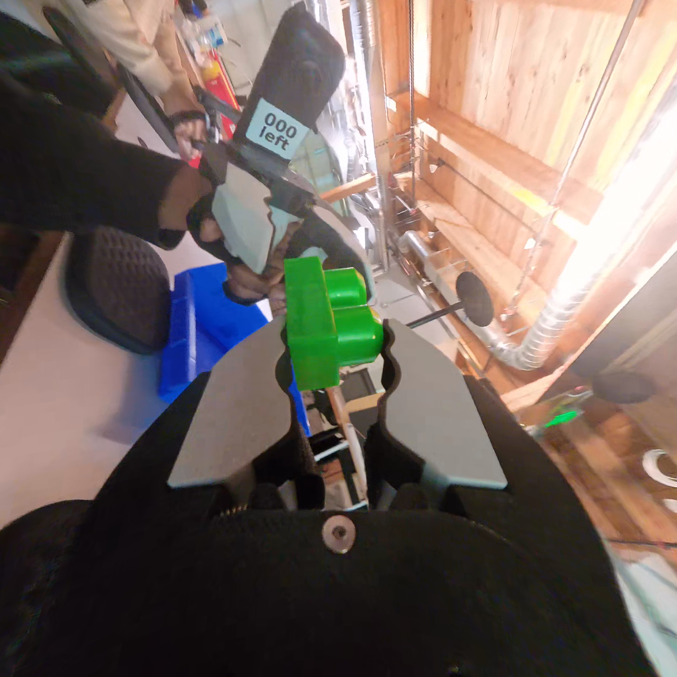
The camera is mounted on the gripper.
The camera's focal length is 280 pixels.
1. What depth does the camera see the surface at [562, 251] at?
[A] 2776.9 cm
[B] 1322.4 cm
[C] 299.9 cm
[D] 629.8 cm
C
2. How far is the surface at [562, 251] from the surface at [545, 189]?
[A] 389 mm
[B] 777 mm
B
